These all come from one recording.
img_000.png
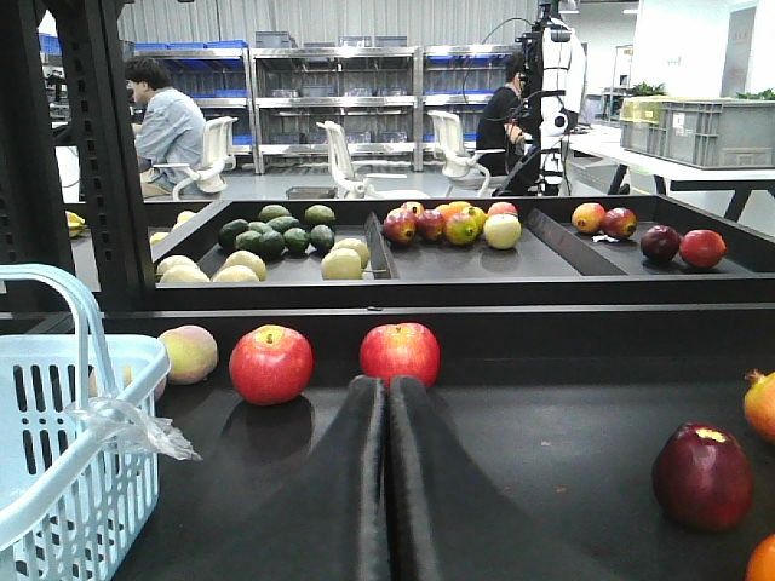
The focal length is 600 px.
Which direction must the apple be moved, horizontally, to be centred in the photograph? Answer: left
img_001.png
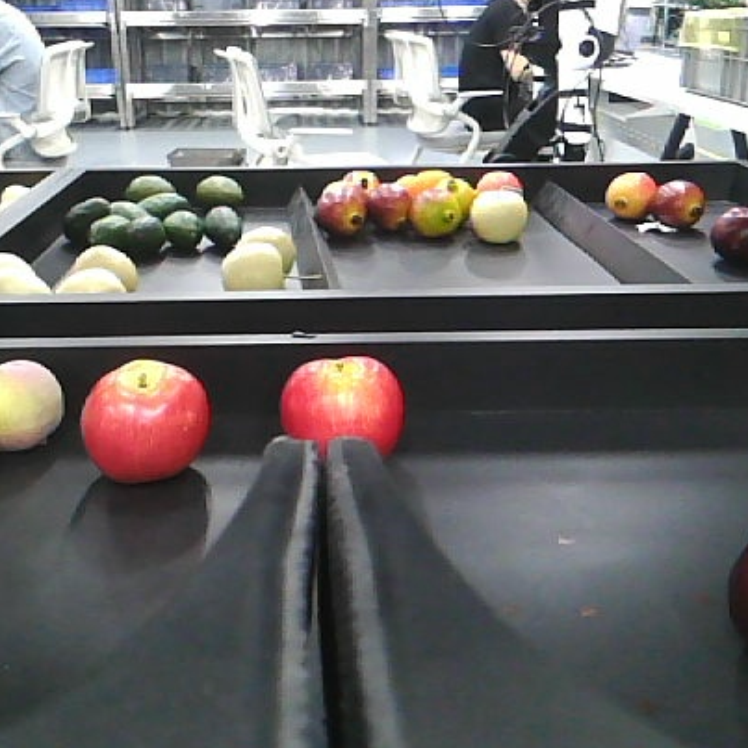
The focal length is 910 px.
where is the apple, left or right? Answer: left
